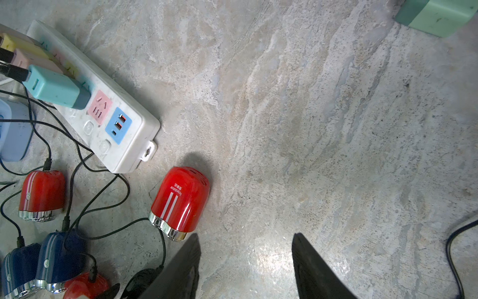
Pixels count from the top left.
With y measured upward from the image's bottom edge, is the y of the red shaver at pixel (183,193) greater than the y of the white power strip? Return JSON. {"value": "no"}
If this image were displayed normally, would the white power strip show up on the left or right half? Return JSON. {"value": "left"}
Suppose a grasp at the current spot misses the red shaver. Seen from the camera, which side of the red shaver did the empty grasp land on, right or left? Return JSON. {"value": "right"}
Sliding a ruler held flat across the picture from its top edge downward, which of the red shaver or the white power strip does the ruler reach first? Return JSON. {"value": "the white power strip"}
